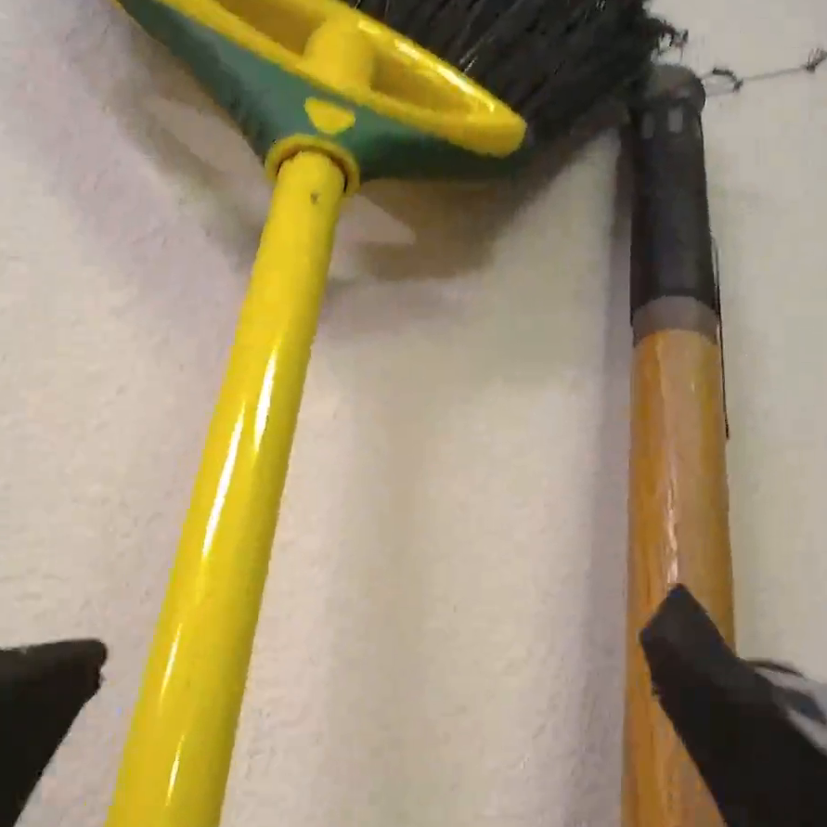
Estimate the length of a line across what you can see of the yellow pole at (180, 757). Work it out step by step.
Actual size ≈ 2.3 cm
Endpoints: (124, 747), (228, 766)
Size in pixels = √((228 - 124)² + (766 - 747)²) = 106 px
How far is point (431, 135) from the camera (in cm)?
34.0
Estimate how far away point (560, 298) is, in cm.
40.4
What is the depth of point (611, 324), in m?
0.405
